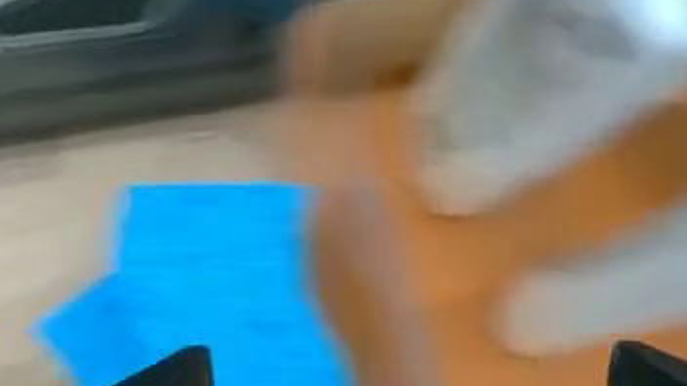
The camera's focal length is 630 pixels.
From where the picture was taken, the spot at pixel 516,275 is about 293 millimetres away.
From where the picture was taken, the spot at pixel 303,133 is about 291 millimetres away.
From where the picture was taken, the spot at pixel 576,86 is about 205 millimetres away.
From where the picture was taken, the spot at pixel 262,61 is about 288 millimetres away.
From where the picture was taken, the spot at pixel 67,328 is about 223 millimetres away.
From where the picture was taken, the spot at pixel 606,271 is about 235 millimetres away.
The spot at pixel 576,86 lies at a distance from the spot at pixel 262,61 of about 141 millimetres.
